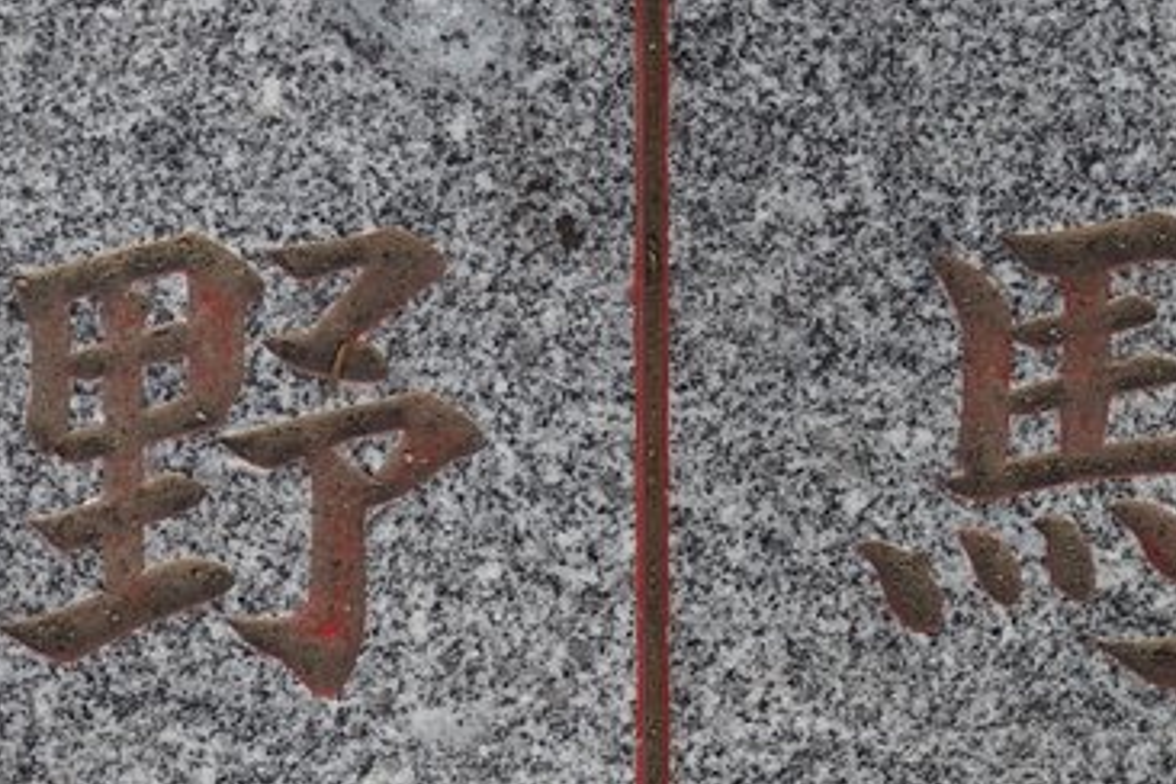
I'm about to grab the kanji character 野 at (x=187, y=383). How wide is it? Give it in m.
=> 0.095 m
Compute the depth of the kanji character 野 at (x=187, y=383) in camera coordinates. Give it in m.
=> 0.659 m
